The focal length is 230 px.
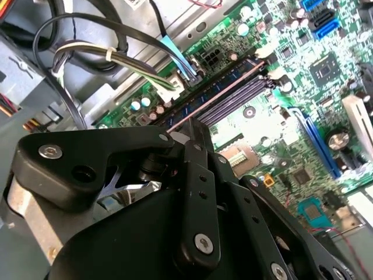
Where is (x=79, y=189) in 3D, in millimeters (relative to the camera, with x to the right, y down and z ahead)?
(-30, 14, 64)

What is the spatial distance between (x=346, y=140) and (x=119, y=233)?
0.808 ft

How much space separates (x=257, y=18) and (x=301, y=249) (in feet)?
0.535

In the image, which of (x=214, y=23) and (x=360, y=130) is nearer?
(x=214, y=23)

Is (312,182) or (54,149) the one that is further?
(312,182)

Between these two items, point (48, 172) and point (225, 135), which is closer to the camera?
point (48, 172)

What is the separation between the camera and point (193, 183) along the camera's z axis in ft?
0.279

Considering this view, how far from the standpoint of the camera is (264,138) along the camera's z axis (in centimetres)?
23.1

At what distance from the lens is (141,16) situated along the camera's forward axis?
0.187 metres

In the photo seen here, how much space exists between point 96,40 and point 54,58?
5.6cm

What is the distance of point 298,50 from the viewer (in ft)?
0.623

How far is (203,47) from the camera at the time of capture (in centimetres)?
18.6

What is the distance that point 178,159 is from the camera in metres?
0.111

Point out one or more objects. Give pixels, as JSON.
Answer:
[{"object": "ram", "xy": [218, 95]}]

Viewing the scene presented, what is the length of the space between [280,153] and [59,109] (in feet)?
0.730

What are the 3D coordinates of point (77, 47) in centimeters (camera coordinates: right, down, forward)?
(-6.4, -5.5, 13.6)

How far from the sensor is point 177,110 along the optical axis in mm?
199

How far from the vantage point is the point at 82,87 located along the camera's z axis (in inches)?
8.36
